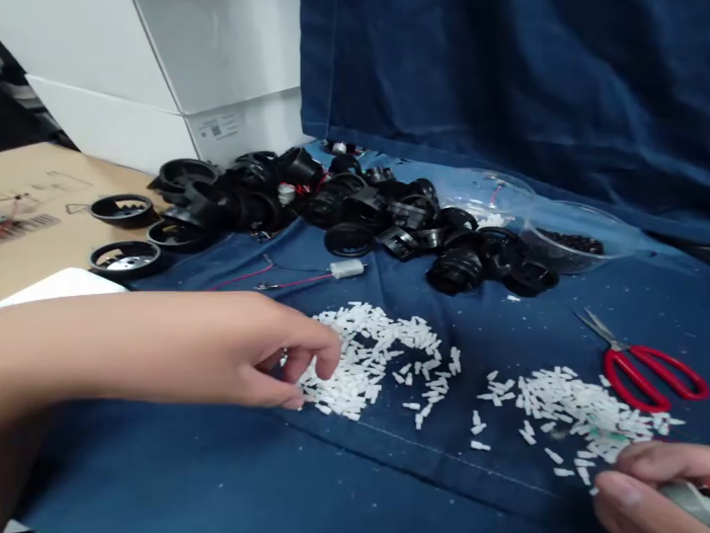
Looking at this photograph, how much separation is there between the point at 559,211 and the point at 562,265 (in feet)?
0.575

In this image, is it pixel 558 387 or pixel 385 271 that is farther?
pixel 385 271

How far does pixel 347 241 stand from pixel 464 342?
0.639ft

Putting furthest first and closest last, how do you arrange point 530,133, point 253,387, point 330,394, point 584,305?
point 530,133
point 584,305
point 330,394
point 253,387

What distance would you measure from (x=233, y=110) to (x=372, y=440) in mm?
498

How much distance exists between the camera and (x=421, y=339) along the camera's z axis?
293mm

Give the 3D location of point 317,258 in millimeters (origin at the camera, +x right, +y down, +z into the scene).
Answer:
(-43, -11, 381)

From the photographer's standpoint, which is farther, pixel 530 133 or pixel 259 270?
pixel 530 133

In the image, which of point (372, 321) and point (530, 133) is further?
point (530, 133)

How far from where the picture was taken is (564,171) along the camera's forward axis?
1.357ft

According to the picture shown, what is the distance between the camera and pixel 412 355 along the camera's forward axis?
28.1 centimetres

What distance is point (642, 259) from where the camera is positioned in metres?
0.414

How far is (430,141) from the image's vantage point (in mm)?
447

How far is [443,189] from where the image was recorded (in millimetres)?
534

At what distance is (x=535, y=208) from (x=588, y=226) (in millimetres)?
84

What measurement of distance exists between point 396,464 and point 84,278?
1.058 feet

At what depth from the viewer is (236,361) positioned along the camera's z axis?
0.541ft

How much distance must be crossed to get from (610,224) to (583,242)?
11.4 cm

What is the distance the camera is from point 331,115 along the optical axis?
470mm

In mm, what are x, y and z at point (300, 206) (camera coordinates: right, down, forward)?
(-68, -99, 423)

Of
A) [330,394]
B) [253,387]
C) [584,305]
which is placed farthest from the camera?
[584,305]

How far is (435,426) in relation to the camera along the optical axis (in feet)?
0.756

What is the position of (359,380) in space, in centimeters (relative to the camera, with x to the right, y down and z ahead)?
(0.4, 12.7, 25.7)
